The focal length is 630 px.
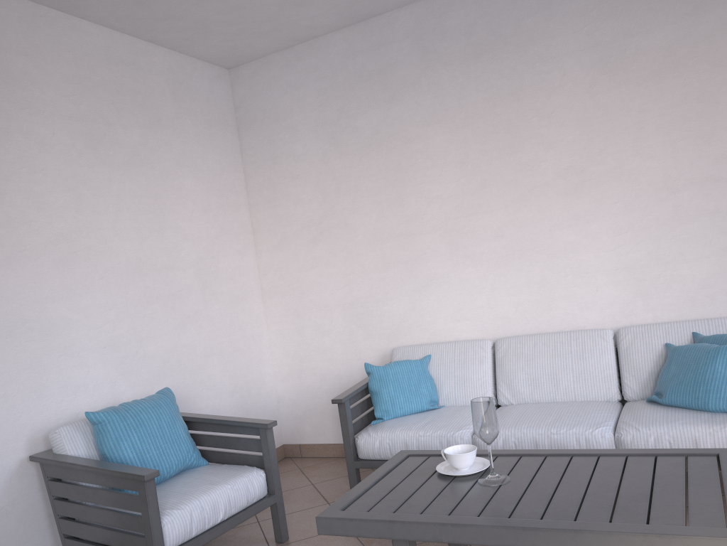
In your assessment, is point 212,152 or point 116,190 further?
point 212,152

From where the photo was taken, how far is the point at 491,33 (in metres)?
3.77

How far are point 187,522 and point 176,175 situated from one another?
223cm

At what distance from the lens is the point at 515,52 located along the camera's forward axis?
3.72 meters

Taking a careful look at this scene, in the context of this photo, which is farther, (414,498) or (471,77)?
(471,77)

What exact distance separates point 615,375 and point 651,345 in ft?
0.79

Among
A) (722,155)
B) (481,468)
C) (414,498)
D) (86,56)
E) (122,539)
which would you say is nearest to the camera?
(414,498)

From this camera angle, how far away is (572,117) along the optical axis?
3.60 metres

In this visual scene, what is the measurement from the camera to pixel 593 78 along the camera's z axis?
3531 millimetres

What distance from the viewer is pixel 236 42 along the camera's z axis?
13.7ft

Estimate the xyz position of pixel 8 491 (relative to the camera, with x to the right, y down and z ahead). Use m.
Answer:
(-1.59, 0.98, 2.82)

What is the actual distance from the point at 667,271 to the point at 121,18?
337 cm

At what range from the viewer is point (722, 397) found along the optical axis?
2.76 m

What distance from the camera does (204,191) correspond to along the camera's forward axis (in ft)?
14.0

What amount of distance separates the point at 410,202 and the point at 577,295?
1.19 meters

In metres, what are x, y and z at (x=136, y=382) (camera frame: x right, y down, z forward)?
(-1.27, 0.61, 3.54)

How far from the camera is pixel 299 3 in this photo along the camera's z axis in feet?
12.3

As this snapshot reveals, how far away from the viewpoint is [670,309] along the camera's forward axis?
343cm

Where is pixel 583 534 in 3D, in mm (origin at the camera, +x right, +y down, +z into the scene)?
(590, 700, 1690)

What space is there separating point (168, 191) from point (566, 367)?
8.53 feet

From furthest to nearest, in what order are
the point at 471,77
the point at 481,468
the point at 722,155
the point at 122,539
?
the point at 471,77, the point at 722,155, the point at 122,539, the point at 481,468

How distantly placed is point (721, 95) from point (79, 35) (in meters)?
3.47
